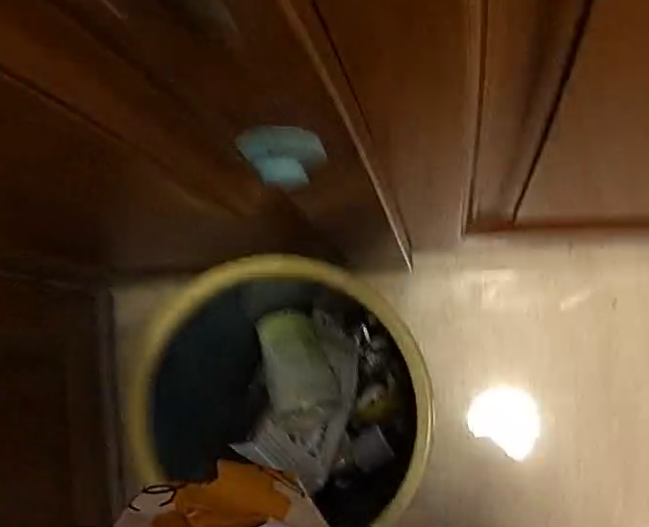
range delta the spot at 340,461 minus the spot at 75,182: 27.5 centimetres
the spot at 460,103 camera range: 26.7 centimetres
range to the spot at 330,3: 17.5 centimetres
